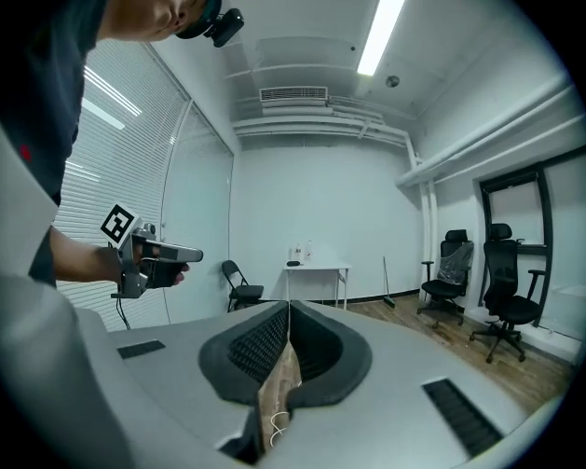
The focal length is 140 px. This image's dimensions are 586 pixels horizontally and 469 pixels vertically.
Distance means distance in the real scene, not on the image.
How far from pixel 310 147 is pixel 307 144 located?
0.09 meters

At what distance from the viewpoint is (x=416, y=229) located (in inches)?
84.74

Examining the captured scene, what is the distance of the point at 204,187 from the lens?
1.33 metres

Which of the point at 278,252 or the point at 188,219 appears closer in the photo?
the point at 188,219

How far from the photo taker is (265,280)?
2.18 m

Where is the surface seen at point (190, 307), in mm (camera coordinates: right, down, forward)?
(-965, 697, 1074)

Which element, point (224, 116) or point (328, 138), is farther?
point (328, 138)

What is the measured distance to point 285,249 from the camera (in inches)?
85.69

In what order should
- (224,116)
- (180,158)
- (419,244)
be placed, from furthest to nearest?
(419,244), (224,116), (180,158)

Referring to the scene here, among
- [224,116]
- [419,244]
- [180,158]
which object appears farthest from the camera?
[419,244]

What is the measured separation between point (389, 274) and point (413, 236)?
0.84 meters

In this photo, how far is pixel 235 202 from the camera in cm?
211.3

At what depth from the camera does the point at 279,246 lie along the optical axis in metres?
2.18

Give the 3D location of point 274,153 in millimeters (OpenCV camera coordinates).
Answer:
(-318, -1399, 2205)

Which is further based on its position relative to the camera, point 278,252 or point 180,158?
point 278,252

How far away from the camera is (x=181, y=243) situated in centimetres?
102.7

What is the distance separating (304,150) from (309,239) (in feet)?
4.99

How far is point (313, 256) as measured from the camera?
85.15 inches

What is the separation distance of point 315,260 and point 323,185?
1213mm

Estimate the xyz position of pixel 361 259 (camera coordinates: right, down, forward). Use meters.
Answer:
(1.126, 0.415, 2.158)

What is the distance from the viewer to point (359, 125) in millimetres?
1724

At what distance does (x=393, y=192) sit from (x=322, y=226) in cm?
148.4

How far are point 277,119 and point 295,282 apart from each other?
8.233 ft
